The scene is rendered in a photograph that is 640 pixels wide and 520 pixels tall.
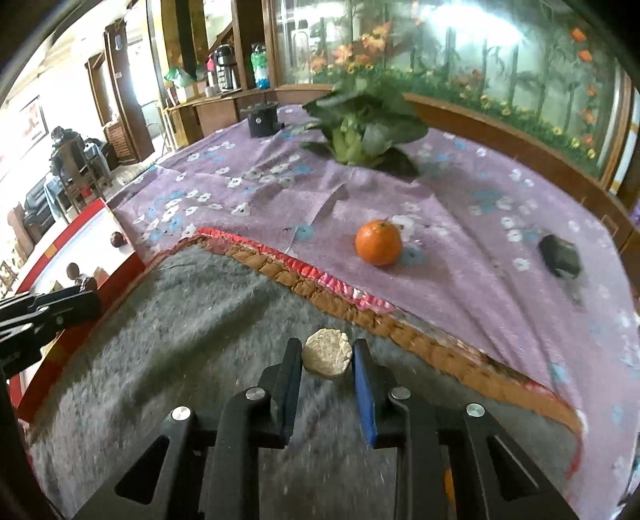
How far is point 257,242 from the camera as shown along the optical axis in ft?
0.665

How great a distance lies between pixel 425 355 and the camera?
0.133m

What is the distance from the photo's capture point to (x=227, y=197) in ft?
0.856

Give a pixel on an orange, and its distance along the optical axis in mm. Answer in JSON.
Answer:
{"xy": [379, 243], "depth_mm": 167}

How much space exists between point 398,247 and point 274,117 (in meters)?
0.376

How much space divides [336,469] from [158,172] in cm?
49.1

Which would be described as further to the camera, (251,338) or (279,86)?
(279,86)

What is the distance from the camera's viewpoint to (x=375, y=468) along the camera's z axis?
101mm

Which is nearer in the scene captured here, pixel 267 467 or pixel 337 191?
pixel 267 467

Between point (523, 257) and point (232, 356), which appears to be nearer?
point (232, 356)

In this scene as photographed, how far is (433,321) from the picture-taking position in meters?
0.151

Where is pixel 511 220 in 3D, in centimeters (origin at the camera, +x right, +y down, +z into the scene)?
(22.6, -7.7, 22.5)

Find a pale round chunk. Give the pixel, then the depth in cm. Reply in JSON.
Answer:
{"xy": [327, 351], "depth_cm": 11.4}

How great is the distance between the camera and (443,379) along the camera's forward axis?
0.410 ft

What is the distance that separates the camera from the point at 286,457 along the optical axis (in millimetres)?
107

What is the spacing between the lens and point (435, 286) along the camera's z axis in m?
0.170

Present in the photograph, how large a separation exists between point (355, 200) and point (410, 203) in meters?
0.056

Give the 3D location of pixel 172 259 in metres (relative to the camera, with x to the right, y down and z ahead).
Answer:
(-0.135, -0.023, 0.191)
